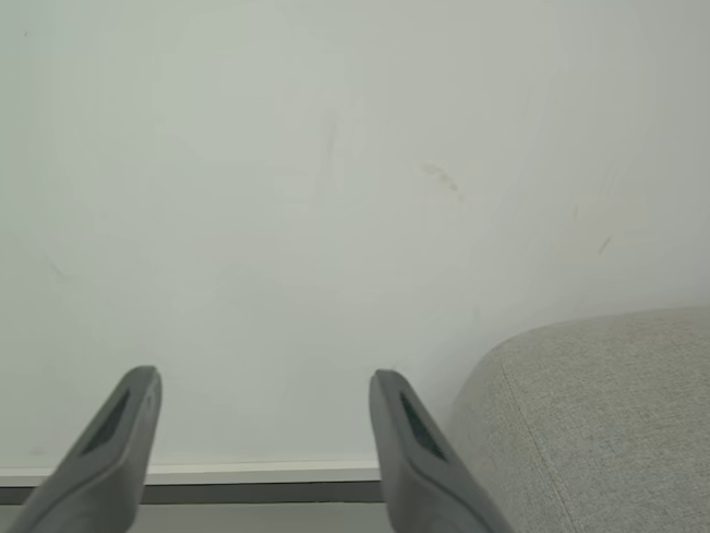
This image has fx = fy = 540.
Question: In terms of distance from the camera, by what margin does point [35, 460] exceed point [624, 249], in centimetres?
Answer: About 9.4 centimetres.

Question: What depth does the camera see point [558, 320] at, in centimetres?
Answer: About 62.0 centimetres.

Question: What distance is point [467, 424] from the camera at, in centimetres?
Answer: About 43.5 centimetres.

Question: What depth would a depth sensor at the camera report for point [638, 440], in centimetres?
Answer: About 32.6 centimetres.

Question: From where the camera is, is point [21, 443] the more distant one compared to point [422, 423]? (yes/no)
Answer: Yes.

